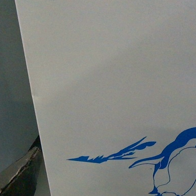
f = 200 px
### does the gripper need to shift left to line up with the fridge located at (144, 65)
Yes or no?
No.

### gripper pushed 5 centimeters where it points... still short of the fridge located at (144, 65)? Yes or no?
Yes.

